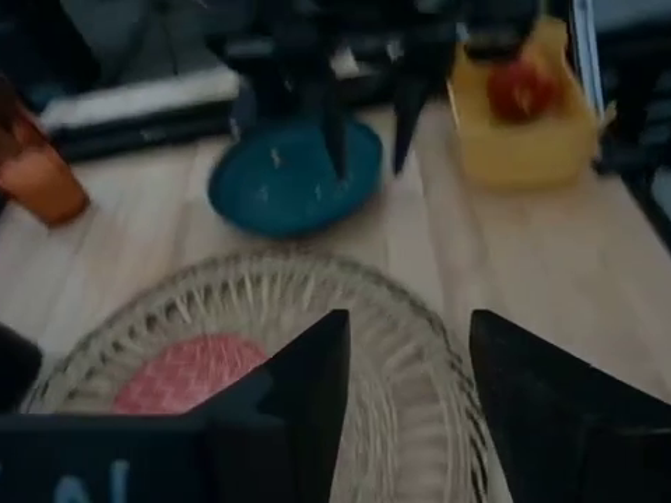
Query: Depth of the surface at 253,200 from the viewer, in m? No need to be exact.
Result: 0.53 m.
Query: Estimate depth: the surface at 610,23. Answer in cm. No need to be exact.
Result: 59 cm.
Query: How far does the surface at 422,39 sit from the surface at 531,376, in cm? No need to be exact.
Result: 22 cm.
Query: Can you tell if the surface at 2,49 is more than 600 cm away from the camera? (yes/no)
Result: No.
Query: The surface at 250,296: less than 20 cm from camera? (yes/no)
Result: No.
